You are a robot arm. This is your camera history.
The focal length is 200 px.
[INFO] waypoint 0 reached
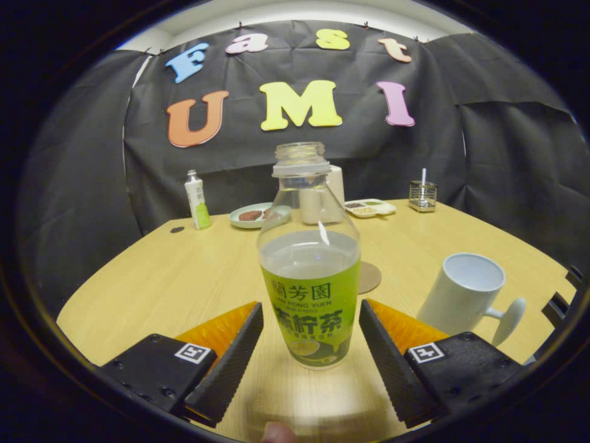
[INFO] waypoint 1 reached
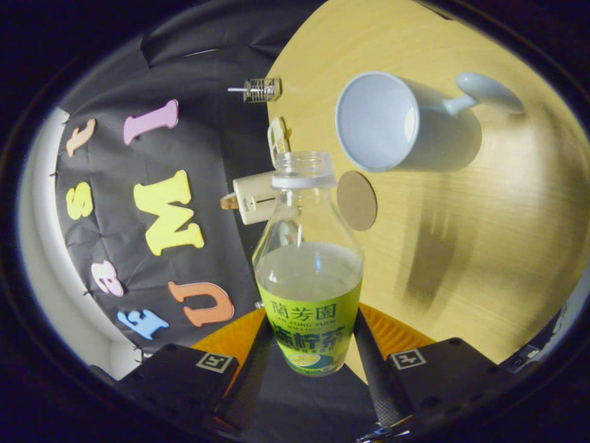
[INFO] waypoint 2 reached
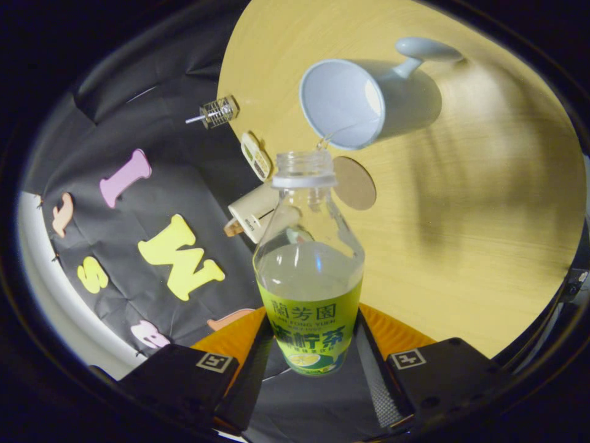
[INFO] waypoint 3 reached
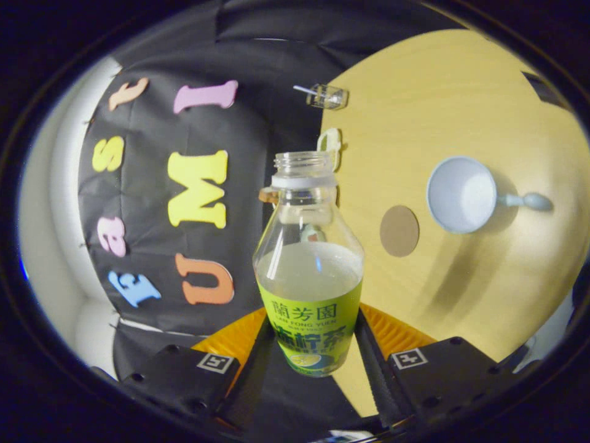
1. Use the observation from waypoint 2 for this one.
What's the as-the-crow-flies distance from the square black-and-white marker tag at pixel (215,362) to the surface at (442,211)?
Around 25.4 cm, point to point.
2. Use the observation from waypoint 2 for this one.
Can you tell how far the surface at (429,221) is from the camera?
The depth is 21.1 cm.
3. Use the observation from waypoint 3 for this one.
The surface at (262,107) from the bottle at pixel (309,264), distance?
approx 77.6 cm
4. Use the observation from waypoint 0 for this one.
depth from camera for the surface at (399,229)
It's roughly 44.2 cm from the lens.
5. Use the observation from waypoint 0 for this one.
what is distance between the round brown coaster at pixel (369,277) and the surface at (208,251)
Somewhere around 34.6 cm.
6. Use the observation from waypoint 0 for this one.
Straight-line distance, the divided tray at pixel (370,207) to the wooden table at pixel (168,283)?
57.4 cm or so.
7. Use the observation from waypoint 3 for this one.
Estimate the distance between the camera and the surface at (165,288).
Looks like 84.1 cm.
